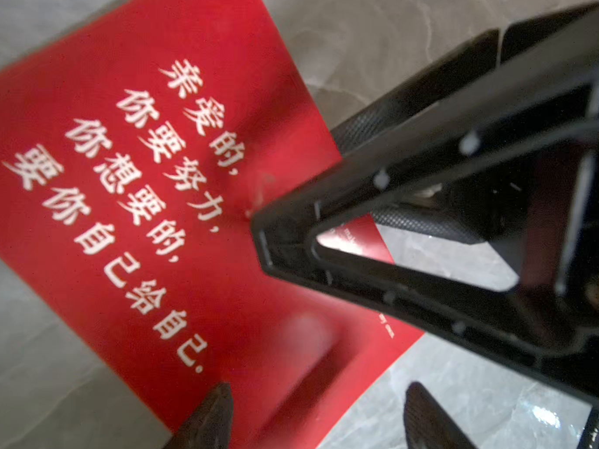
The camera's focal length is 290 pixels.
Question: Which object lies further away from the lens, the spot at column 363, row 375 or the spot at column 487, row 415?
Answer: As for the spot at column 363, row 375 and the spot at column 487, row 415, the farther away is the spot at column 487, row 415.

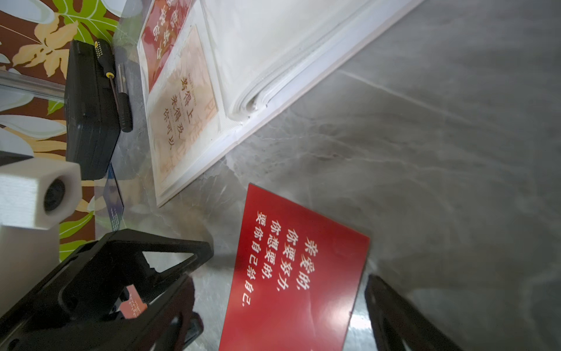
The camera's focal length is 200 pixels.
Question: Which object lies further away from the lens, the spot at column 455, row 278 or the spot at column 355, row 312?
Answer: As for the spot at column 455, row 278 and the spot at column 355, row 312, the farther away is the spot at column 355, row 312.

